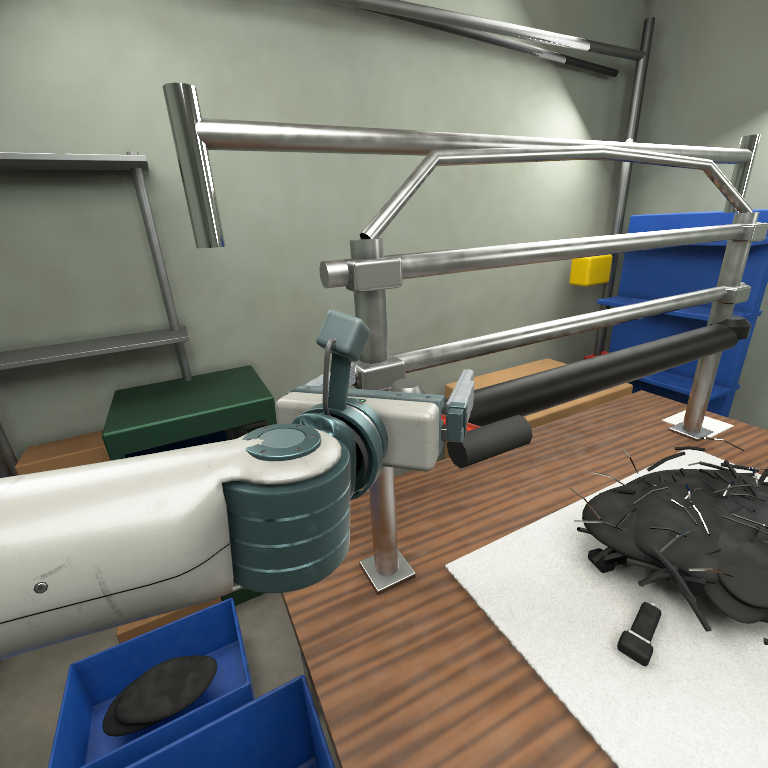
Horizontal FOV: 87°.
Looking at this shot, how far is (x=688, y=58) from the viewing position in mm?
2174

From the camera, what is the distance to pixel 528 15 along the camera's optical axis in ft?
6.483

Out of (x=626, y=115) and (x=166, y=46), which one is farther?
(x=626, y=115)

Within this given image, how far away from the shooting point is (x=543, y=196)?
2.359m

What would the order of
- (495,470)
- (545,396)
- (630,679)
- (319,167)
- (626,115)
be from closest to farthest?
(630,679) → (545,396) → (495,470) → (319,167) → (626,115)

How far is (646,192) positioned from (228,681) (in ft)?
10.816

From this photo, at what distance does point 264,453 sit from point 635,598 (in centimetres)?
95.0

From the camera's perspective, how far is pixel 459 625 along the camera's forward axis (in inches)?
31.70

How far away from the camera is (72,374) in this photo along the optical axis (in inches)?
61.48

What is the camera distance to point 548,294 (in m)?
2.623

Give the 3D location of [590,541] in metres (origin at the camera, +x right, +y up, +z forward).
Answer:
(0.502, -0.383, 0.981)

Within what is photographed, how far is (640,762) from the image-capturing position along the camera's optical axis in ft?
1.913

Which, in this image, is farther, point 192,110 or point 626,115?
point 626,115

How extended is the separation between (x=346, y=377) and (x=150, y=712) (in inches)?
59.08

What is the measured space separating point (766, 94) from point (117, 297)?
3079mm

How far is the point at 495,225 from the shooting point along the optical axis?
2.265 meters

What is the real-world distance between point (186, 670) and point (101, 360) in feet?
3.806

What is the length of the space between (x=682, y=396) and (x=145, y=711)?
9.305 feet

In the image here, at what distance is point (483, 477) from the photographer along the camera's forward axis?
126.3 centimetres

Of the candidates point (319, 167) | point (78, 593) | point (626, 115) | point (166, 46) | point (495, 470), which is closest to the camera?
point (78, 593)

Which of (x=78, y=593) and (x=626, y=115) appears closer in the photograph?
(x=78, y=593)

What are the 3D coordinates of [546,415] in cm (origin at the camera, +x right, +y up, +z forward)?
(78.9, -15.3, 195.6)

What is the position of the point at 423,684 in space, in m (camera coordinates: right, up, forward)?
(0.069, -0.526, 0.706)
